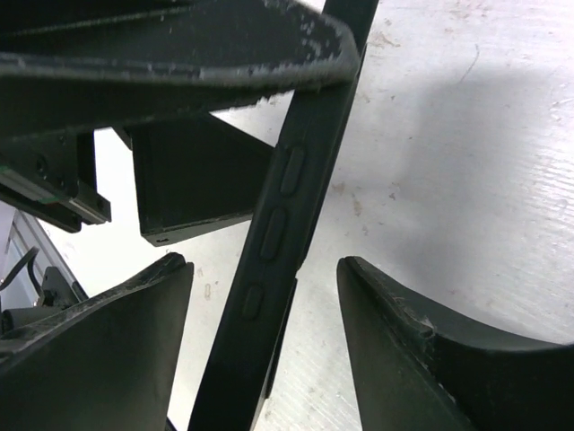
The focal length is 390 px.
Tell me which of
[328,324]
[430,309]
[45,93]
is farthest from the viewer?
[328,324]

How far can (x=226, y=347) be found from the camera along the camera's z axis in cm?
7.6

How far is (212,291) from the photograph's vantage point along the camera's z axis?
11.07 inches

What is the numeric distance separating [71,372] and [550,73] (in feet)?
0.630

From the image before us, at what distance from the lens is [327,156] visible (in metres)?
0.082

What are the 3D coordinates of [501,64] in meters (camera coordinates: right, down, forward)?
(0.094, -0.066, 0.173)

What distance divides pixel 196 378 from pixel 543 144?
25.6 centimetres

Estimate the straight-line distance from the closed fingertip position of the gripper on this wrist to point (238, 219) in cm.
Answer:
2.3

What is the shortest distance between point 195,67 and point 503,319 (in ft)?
0.509

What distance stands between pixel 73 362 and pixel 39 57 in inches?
2.02

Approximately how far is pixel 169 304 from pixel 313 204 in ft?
0.221

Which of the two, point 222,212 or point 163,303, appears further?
point 222,212

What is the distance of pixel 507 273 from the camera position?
6.41 inches

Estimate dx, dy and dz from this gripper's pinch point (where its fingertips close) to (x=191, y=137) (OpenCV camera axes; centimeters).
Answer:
(-3.2, -5.1, 1.6)

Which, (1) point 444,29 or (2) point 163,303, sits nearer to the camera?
(2) point 163,303

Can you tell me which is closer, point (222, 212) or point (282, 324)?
point (282, 324)

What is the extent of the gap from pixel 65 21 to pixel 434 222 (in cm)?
16.2

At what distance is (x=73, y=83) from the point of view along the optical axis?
2.64 inches

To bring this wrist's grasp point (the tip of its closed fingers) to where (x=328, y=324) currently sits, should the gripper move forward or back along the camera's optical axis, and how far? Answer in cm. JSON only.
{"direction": "forward", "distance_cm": 6.6}

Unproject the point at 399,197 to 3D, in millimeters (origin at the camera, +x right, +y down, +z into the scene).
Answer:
(56, -9, 196)

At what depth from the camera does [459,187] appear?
0.178 meters

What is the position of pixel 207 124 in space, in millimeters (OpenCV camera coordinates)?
(-34, -39, 167)

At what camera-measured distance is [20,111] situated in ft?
0.231

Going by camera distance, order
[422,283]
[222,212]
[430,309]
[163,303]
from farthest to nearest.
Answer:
[422,283], [222,212], [163,303], [430,309]

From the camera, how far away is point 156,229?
0.514 ft

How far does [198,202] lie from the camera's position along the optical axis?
0.519 feet

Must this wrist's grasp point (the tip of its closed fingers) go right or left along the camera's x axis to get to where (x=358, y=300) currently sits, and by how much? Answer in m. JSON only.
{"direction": "right", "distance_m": 0.032}
